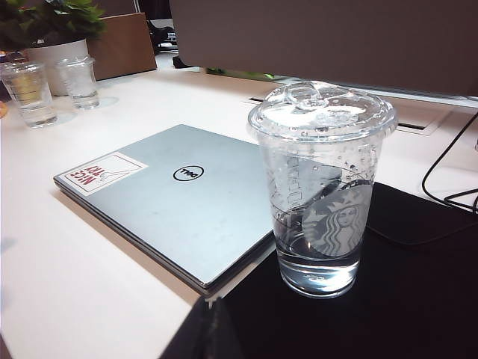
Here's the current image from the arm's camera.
Please say if the laptop is on the left or right of the tool. Answer in JSON.
Answer:
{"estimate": "left"}
From the tips of the fingers, how far is it to the cup? Give it in cm. Answer in JSON.
Answer:
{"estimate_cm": 13.5}
If the gripper moves 44 cm in the direction it points, is it still short of the laptop, or not? Answer in JSON.
Answer:
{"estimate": false}
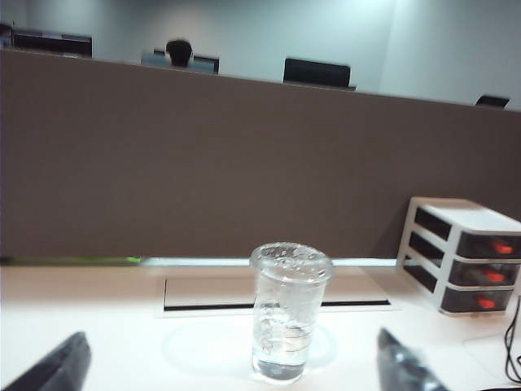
Please say if the cup at pixel (x=289, y=314) is on the left or right of the tool. Answer in JSON.
Answer:
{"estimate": "right"}
If the gripper moves 35 cm in the direction it points, is it still short of the cup at pixel (x=289, y=314), or not? Answer in JSON.
Answer:
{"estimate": false}
